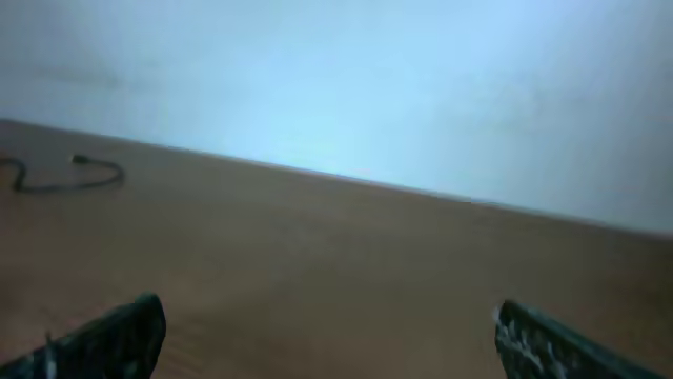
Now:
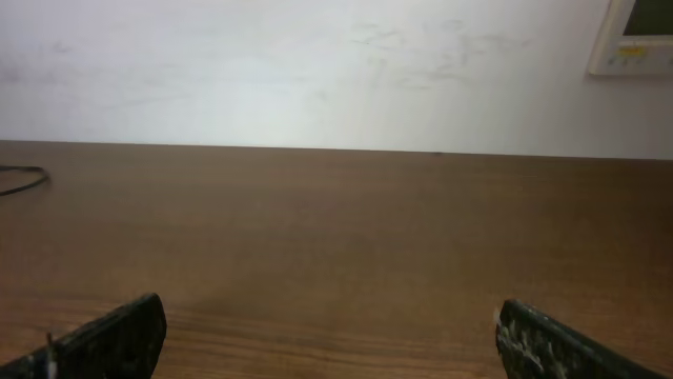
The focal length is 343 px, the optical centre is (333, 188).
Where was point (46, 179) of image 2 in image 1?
[120, 177]
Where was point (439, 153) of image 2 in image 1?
[496, 205]
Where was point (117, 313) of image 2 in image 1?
on the gripper
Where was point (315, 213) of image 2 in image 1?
[358, 252]
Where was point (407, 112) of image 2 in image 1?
[467, 158]
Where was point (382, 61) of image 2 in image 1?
[447, 105]
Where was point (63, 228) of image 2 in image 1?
[124, 229]
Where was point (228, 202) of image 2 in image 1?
[275, 227]
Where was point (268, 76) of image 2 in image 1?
[331, 106]
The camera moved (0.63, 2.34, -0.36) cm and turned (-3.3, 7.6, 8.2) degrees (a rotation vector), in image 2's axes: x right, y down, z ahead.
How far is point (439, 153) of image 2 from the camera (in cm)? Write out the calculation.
In image 1: (496, 205)
Lens distortion: small
Corrected for the turn = (496, 205) rotated by (3.3, -7.6, -8.2) degrees = (443, 166)
Parallax in y = 166 - 153 = 13 px
Pixels from centre = 166 - 188 = -22 px
Depth = (focal length · move down - pixels from centre · move ahead) / parallax = (343 · 2.34 - (-22) · (-0.36)) / 13 = (802.62 - 7.92) / 13 = 794.7 / 13 = 61.1 cm
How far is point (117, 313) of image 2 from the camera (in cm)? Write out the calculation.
In image 1: it moves with the camera, so can't triangulate
Estimated depth ≈ 7.7 cm
